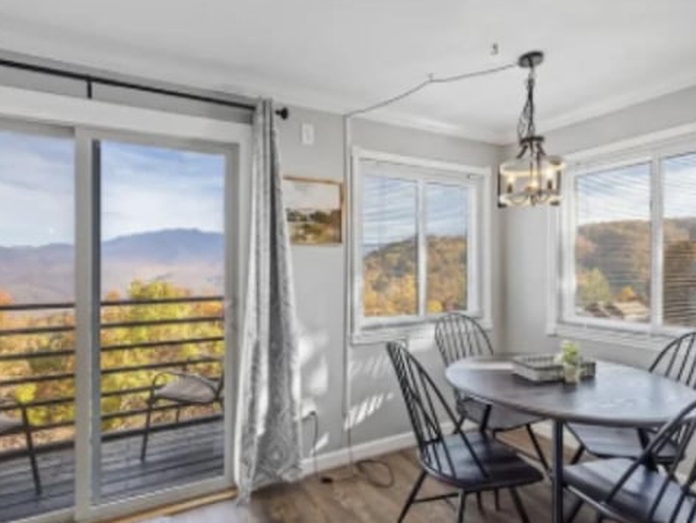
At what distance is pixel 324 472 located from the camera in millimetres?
3054

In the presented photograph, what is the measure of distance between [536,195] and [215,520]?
242 cm

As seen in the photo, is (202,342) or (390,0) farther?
(202,342)

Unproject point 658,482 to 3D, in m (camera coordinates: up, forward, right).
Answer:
(-0.93, 1.91, 1.30)

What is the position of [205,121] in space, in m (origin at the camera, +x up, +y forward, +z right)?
(0.82, 2.72, -0.84)

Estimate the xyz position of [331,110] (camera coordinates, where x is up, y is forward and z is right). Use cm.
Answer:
(103, 319, -11)

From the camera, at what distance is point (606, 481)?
1891 millimetres

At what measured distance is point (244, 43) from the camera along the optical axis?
7.96 ft

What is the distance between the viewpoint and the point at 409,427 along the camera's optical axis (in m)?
3.53

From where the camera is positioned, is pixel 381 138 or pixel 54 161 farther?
pixel 381 138

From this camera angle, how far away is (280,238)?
2.80 meters

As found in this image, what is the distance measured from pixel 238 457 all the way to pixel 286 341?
738 mm

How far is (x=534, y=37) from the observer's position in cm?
239

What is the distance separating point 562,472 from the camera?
6.51 ft

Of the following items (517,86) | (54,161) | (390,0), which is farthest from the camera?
(517,86)

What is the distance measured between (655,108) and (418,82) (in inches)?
61.9

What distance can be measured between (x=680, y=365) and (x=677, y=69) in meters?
1.78

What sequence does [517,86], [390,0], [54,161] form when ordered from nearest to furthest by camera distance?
[390,0] → [54,161] → [517,86]

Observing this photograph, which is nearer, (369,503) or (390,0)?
(390,0)

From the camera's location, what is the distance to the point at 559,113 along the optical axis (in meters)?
3.53

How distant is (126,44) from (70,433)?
2102mm

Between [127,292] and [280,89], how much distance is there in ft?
5.11

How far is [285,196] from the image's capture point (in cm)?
300
